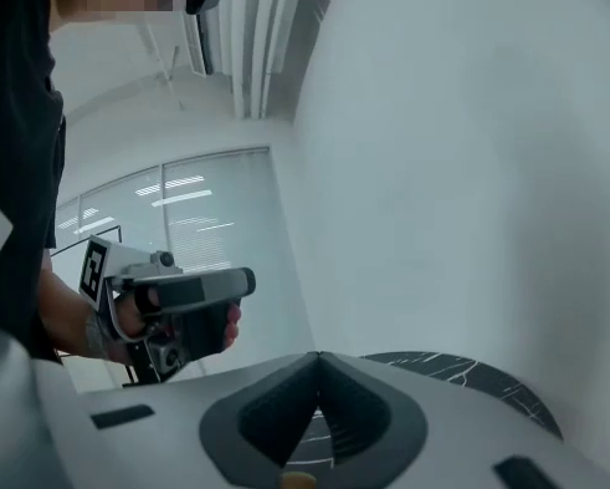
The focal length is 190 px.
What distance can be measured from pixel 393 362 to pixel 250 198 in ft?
5.342

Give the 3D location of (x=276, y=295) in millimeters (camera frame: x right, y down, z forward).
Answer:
(-255, 446, 1605)

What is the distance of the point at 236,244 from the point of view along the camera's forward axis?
1.610m

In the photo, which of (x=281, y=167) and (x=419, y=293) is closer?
(x=419, y=293)

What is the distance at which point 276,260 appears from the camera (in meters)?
1.652

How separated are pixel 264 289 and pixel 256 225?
56.5 centimetres

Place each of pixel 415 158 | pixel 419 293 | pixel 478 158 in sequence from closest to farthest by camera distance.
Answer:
pixel 478 158, pixel 415 158, pixel 419 293

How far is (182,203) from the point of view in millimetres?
1565

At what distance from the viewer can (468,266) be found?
433mm

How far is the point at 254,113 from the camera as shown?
5.561 ft

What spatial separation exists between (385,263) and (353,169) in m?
0.527

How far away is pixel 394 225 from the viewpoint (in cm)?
73.7

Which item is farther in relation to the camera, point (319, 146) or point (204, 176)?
point (204, 176)

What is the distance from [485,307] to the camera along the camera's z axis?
1.249 feet

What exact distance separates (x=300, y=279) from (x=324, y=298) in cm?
27.7

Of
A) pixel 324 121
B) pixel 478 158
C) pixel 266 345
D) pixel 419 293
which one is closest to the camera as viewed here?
pixel 478 158

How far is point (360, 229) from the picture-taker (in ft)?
3.270

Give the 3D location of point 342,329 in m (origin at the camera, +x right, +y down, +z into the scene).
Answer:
(0.290, 0.667, 1.370)

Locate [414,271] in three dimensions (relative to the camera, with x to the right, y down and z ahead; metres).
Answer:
(0.428, 0.103, 0.659)

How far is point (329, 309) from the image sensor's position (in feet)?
4.968

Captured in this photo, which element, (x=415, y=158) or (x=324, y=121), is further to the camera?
(x=324, y=121)

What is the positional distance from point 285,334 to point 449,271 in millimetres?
1426

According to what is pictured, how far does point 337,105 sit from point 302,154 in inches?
30.48
